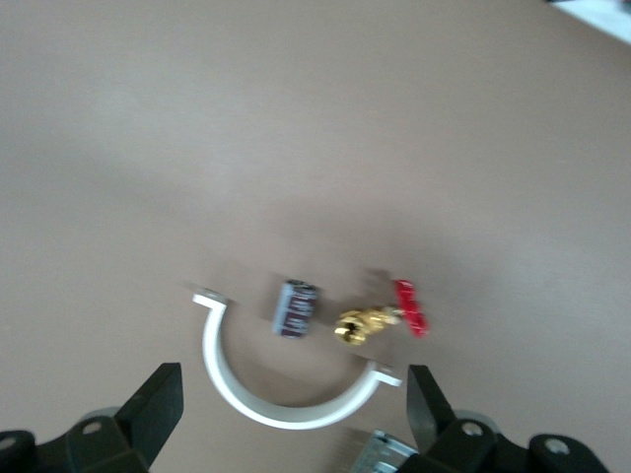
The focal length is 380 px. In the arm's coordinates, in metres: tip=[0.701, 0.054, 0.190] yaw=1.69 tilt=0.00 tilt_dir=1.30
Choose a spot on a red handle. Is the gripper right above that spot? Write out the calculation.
Red handle: pixel (411, 308)
Where the gripper would land: (306, 294)
Error right in the image ≈ 0.088 m
Error up in the image ≈ -0.011 m
Image right, in the arm's axes = (cos(yaw), sin(yaw)) = (cos(1.69), sin(1.69)) = (-0.119, 0.993)
Image up, in the arm's axes = (-sin(yaw), cos(yaw)) = (-0.993, -0.119)
Move = error right * image right + error up * image up = 0.088 * (-0.119, 0.993) + (-0.011) * (-0.993, -0.119) = (0.000, 0.089) m
New position = tip + move = (0.701, 0.054) + (0.000, 0.089) = (0.701, 0.143) m
Distance to move = sqrt(0.000^2 + 0.089^2) = 0.089 m
Lined up (within 0.02 m)? 0.089 >= 0.02, so no
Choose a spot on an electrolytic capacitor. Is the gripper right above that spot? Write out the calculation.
Electrolytic capacitor: pixel (294, 307)
Where the gripper would land: (306, 294)
Error right in the image ≈ -0.010 m
Error up in the image ≈ -0.012 m
Image right, in the arm's axes = (cos(yaw), sin(yaw)) = (cos(1.69), sin(1.69)) = (-0.119, 0.993)
Image up, in the arm's axes = (-sin(yaw), cos(yaw)) = (-0.993, -0.119)
Move = error right * image right + error up * image up = -0.010 * (-0.119, 0.993) + (-0.012) * (-0.993, -0.119) = (0.013, -0.009) m
New position = tip + move = (0.701, 0.054) + (0.013, -0.009) = (0.714, 0.045) m
Distance to move = sqrt(0.013^2 + (-0.009)^2) = 0.016 m
Lined up (within 0.02 m)? 0.016 < 0.02, so yes
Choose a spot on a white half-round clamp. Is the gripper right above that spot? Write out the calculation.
White half-round clamp: pixel (296, 416)
Where the gripper would land: (306, 294)
Error right in the image ≈ -0.013 m
Error up in the image ≈ -0.122 m
Image right, in the arm's axes = (cos(yaw), sin(yaw)) = (cos(1.69), sin(1.69)) = (-0.119, 0.993)
Image up, in the arm's axes = (-sin(yaw), cos(yaw)) = (-0.993, -0.119)
Move = error right * image right + error up * image up = -0.013 * (-0.119, 0.993) + (-0.122) * (-0.993, -0.119) = (0.123, 0.002) m
New position = tip + move = (0.701, 0.054) + (0.123, 0.002) = (0.824, 0.056) m
Distance to move = sqrt(0.123^2 + 0.002^2) = 0.123 m
Lined up (within 0.02 m)? 0.123 >= 0.02, so no
